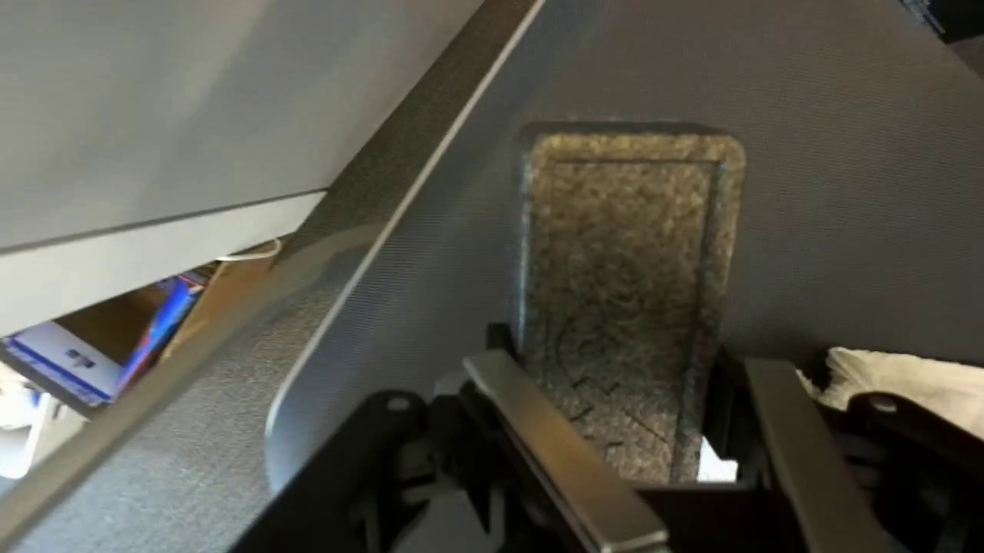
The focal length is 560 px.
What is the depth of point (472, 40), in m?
1.046
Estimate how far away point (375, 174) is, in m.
1.138
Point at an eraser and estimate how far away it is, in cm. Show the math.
Pixel: (627, 253)
Edge pixels: (519, 291), (719, 308)
Apparent size = √((719 − 519)² + (308 − 291)²) = 201 px
Real size ≈ 4.8 cm
Distance = focal length × real size / apparent size = 560 × 4.8 / 201 = 13.4 cm
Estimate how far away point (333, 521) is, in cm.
8.1
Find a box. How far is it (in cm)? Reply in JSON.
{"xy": [93, 352], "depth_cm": 97.3}
